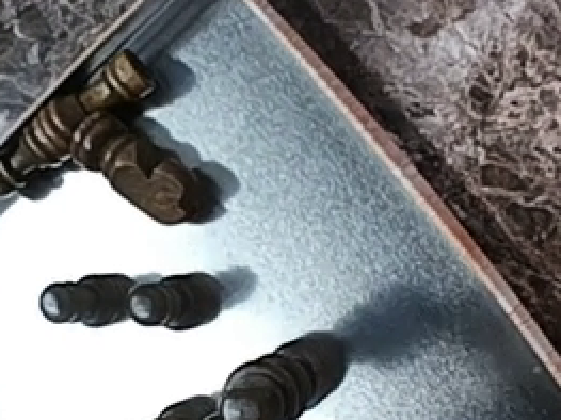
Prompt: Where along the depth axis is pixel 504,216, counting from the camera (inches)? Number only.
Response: 7.0

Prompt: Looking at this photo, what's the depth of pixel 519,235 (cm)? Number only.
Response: 17.6

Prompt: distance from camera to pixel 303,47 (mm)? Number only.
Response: 184

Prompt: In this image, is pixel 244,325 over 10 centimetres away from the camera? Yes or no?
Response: yes

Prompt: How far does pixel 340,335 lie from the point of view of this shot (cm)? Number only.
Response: 18.5

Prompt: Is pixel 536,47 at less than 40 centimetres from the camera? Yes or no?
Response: yes

